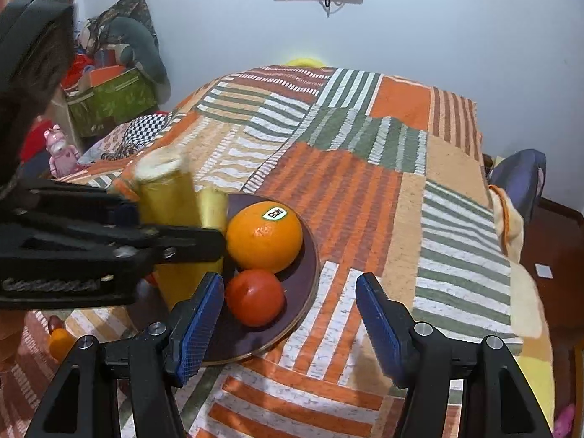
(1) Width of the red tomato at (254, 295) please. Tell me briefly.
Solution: 0.042 meters or so.
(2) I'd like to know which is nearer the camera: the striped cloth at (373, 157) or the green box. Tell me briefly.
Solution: Going with the striped cloth.
